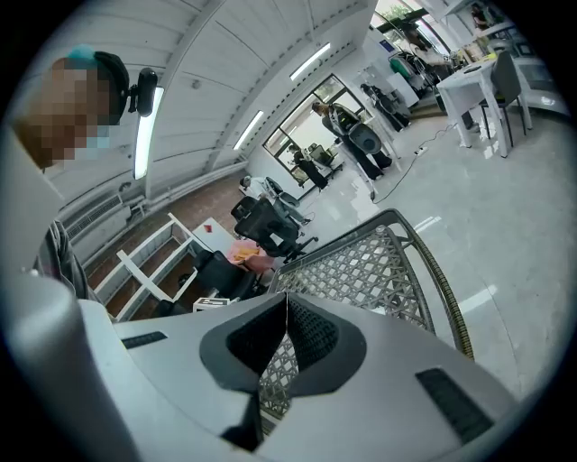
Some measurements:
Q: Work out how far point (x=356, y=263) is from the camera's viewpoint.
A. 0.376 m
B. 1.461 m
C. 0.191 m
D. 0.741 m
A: A.
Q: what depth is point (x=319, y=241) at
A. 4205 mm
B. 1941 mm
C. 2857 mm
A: B.
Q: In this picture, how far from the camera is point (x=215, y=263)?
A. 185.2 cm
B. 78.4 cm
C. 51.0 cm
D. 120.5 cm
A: A.
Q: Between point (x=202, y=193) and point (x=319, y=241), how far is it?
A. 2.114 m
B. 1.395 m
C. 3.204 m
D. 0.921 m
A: C.
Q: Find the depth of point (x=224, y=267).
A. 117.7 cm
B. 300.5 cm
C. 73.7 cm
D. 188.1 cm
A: D.
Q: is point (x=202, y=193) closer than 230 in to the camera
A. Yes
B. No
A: A.
